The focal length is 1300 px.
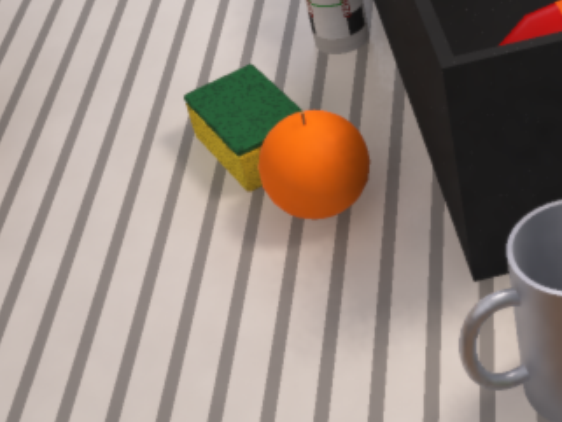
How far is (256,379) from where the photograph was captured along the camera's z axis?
816 millimetres

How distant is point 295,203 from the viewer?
0.885m

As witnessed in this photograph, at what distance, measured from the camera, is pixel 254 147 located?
936 millimetres

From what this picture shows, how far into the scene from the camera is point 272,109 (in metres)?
0.960

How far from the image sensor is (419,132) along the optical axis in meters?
0.971
